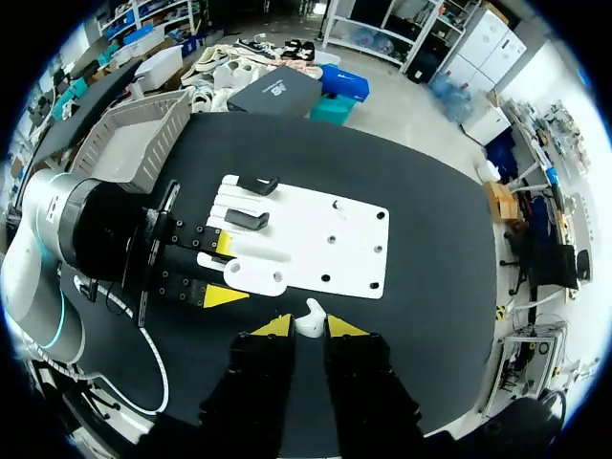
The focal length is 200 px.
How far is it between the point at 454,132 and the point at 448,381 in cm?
251.3

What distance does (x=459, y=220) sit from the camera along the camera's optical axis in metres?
0.379

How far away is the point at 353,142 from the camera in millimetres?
384

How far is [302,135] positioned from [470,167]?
7.077 ft

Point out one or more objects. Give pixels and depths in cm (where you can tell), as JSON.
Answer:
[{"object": "small white earbud", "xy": [311, 314]}, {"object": "case", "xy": [256, 275], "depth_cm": 14.6}]

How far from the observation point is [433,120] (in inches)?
64.68

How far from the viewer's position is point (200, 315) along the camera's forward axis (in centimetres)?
26.4

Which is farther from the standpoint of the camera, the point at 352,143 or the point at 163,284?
the point at 352,143

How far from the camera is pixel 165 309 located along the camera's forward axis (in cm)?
25.6

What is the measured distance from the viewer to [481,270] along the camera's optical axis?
35.8 centimetres

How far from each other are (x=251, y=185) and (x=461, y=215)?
46.3 cm

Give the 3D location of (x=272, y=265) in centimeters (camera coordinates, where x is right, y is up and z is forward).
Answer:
(-2.9, -1.9, 15.1)

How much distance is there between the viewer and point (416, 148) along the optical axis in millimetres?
1446

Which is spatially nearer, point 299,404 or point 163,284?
point 163,284

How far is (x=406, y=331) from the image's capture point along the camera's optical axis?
30.1 cm

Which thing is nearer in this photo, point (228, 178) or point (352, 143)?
point (228, 178)

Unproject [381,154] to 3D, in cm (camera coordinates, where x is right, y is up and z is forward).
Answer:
(15.2, 18.4, 38.7)

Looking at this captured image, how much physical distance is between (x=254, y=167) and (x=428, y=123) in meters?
2.151
